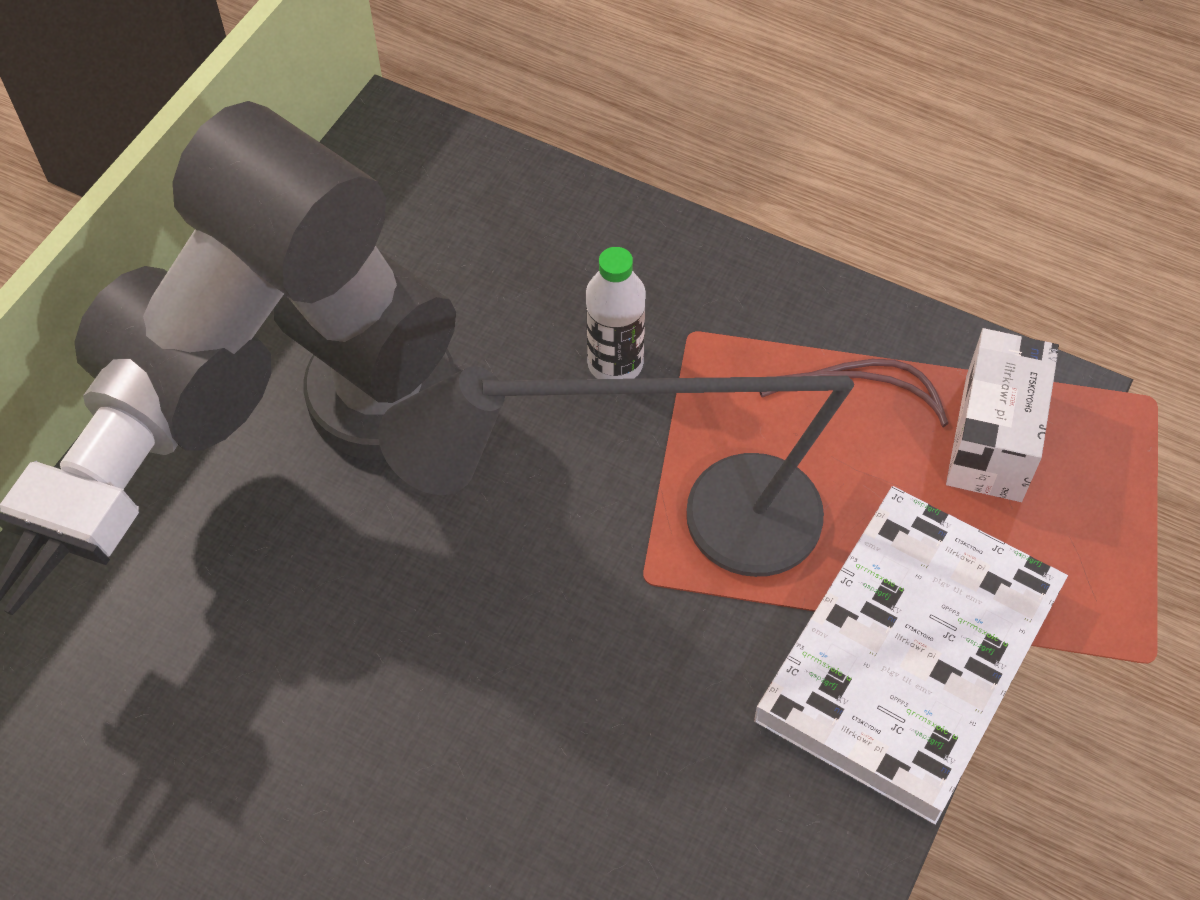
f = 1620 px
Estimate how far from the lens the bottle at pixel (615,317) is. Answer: Approximately 1.46 m.
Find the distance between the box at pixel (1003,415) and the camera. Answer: 1.44 m, roughly.
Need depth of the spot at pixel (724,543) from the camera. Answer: The camera is 1.44 m from the spot at pixel (724,543).
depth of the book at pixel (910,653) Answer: Approximately 1.37 m.
